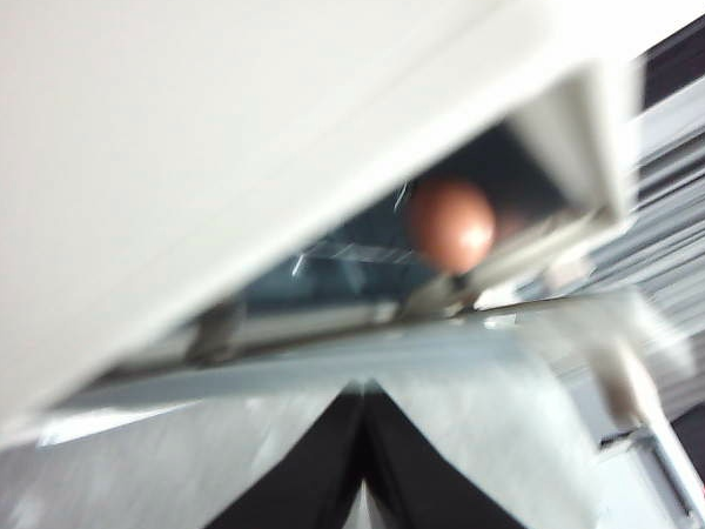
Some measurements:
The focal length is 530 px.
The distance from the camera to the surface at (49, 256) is 12.8 cm.
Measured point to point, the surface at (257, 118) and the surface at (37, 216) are 6.1 cm apart.
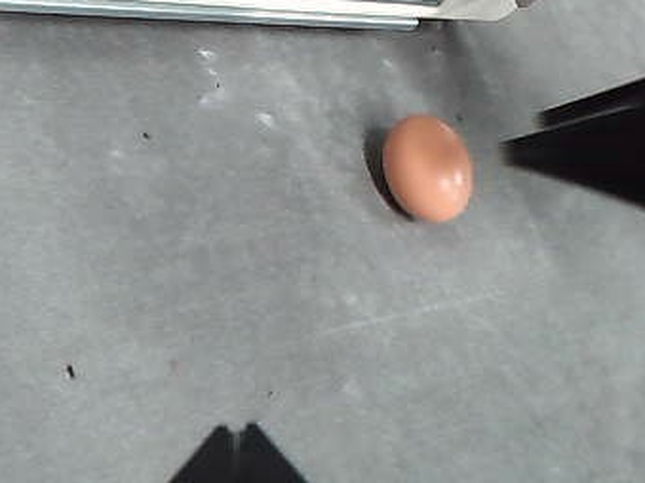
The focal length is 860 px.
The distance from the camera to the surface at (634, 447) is 48.3 cm.
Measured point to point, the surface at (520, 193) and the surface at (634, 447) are 15.6 cm apart.
